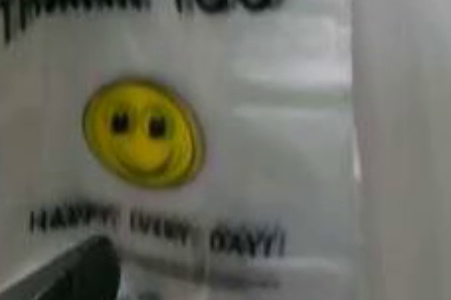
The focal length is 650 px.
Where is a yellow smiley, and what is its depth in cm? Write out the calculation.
Position in the image: (145, 135)
Opposite edges: (117, 175), (172, 93)
Apparent span = sqrt((172 - 117)^2 + (175 - 93)^2) = 99 px
Real span: about 7.4 cm
Depth = focal length * real span / apparent span = 650 * 7.4 / 99 = 48.6 cm
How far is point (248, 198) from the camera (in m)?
0.46
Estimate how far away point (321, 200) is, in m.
0.44
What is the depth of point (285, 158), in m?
0.44
